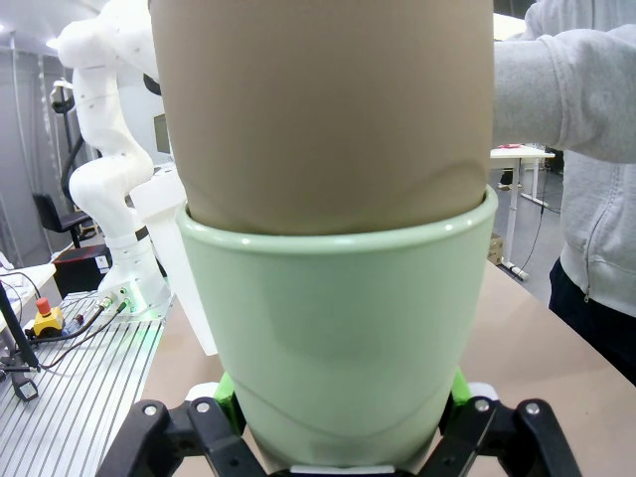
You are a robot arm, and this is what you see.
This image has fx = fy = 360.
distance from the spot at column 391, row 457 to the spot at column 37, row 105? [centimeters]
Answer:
502.1 cm
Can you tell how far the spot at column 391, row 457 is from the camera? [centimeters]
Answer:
8.8 cm
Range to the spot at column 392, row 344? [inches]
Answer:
2.7 in
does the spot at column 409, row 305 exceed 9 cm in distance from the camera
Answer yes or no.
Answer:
No
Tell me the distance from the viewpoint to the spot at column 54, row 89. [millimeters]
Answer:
1827 mm
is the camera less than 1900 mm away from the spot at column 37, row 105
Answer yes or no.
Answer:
No
